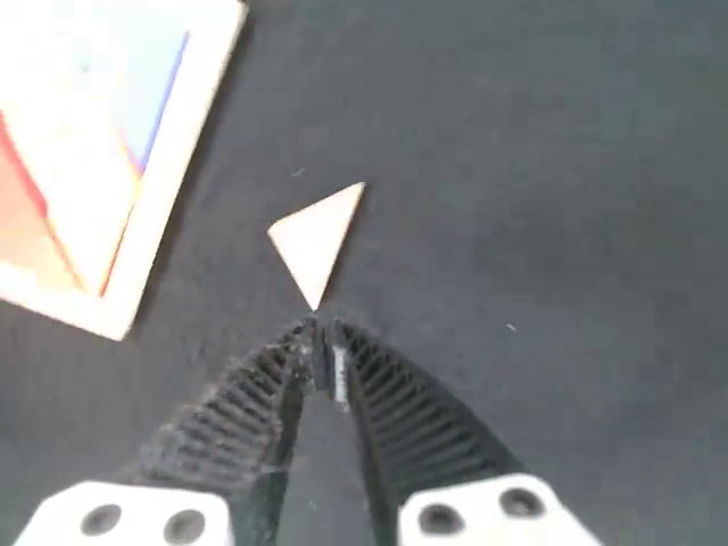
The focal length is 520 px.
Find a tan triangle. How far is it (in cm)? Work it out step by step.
Position in the image: (307, 238)
Edges: (276, 222), (339, 246)
Apparent span = sqrt((339 - 276)^2 + (246 - 222)^2) = 67 px
Real span ≈ 2.5 cm
Distance = focal length * real span / apparent span = 520 * 2.5 / 67 = 19.4 cm
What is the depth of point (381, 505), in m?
0.084
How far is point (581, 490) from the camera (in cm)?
24.3
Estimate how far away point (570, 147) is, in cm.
18.4
